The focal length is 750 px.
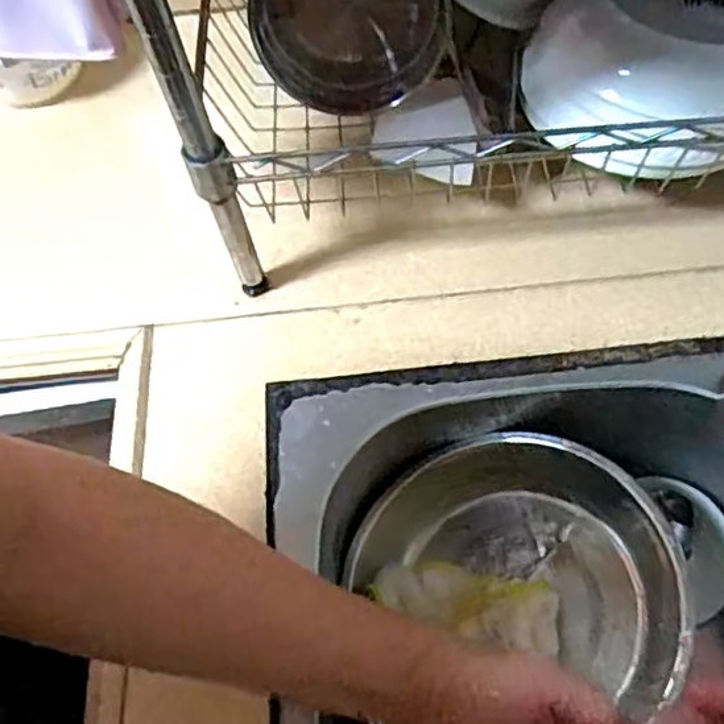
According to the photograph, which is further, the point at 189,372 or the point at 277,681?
the point at 189,372

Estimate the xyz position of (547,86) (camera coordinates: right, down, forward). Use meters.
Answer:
(0.134, -0.198, 0.515)

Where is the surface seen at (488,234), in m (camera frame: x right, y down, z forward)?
(0.099, -0.101, 0.570)

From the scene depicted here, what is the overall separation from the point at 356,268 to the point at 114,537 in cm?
30.4

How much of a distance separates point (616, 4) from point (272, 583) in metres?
0.448

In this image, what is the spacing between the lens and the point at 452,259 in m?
0.563

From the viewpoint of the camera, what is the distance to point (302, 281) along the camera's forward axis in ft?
1.864

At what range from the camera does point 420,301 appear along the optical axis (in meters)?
0.552

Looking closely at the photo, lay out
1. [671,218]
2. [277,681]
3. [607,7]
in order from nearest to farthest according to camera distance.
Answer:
[277,681] → [607,7] → [671,218]

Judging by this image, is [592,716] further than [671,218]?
No

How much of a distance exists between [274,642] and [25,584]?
0.364 feet

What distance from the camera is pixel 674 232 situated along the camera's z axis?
56.1cm

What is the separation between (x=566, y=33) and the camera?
1.663ft

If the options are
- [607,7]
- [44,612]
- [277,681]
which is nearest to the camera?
[44,612]

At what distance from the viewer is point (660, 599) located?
0.519 m

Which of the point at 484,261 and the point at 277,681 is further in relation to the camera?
the point at 484,261

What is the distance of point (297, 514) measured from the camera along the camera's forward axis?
504mm

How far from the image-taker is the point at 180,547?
337 millimetres

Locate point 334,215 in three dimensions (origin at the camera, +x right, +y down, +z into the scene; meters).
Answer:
(-0.021, -0.119, 0.592)

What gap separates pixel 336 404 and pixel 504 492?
147mm

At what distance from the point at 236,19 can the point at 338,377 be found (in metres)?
0.275

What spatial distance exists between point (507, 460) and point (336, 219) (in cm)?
23.0

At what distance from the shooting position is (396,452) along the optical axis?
0.569 m
